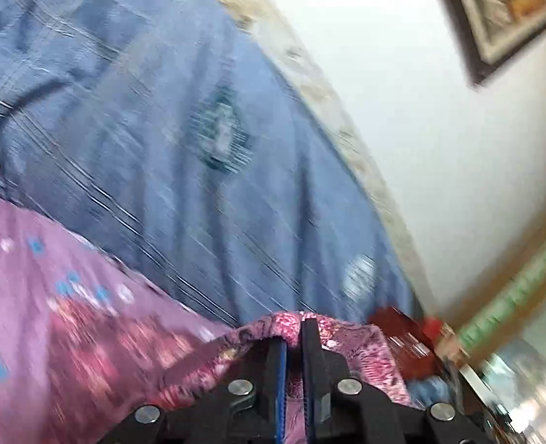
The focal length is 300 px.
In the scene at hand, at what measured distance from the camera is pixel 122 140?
39.6 cm

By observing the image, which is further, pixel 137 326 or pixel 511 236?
pixel 511 236

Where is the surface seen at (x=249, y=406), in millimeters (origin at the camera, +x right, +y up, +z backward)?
(-7, -48, -69)

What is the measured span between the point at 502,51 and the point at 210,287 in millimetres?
1285

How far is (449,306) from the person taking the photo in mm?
1690

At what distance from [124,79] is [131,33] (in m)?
0.077

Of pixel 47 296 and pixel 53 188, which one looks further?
pixel 53 188

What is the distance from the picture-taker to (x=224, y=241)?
1.760 ft

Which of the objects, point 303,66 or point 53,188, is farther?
point 303,66

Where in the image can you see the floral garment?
(377,363)

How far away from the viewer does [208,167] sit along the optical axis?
0.485 metres

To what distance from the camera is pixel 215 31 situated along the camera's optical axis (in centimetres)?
42.8

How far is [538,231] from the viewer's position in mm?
1497

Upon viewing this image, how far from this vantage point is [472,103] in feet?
3.089

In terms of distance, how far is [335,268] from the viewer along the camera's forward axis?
688 mm

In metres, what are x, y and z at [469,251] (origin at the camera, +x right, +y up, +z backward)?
(1.101, -0.146, -1.439)

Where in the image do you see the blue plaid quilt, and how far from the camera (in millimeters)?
(152,115), 410 millimeters

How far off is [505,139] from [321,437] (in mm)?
1552

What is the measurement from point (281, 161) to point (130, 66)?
0.319 m
